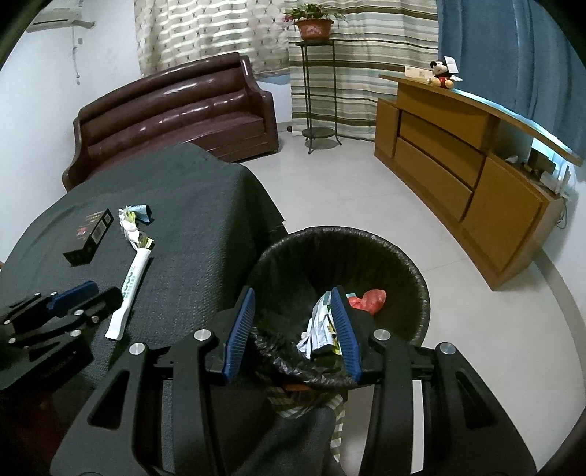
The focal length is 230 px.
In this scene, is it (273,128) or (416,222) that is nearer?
(416,222)

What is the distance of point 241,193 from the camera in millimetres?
277

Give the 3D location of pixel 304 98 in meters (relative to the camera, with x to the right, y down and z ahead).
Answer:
(0.101, -1.304, 1.833)

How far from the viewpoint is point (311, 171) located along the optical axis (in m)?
1.528

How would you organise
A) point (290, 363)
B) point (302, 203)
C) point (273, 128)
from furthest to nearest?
point (273, 128) → point (302, 203) → point (290, 363)

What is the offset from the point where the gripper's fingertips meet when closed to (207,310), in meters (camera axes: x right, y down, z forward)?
(-0.064, 0.017, 0.021)

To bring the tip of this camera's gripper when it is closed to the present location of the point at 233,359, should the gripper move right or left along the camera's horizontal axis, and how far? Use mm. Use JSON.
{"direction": "left", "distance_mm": 22}

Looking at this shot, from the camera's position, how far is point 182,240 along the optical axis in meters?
0.207

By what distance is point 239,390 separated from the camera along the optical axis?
166 millimetres

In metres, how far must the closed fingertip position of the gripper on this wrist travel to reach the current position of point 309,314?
0.248

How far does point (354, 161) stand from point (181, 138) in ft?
4.389

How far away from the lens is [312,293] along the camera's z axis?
373 mm

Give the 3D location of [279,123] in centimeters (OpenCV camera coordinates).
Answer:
(-15.3, -120.3, 216.9)

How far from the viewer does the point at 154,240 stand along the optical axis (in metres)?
0.210

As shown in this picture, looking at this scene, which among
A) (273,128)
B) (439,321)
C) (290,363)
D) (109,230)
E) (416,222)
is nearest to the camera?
(290,363)

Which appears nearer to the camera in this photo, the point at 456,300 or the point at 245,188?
the point at 245,188

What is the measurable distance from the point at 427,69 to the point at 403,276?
1.841 metres

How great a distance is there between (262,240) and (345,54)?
1.939m

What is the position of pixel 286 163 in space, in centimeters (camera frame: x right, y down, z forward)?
(-5.7, -56.0, 165.2)

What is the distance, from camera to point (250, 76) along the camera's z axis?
166.8 cm

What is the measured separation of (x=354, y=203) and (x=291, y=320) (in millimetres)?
1002

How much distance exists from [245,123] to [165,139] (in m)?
0.688

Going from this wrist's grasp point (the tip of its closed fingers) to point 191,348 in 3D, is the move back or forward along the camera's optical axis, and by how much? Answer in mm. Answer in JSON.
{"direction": "back", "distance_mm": 64}

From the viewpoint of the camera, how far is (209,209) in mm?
242

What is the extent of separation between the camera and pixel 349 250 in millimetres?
358

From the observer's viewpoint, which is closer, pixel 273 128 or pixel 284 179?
pixel 284 179

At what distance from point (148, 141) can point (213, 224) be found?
78.24 inches
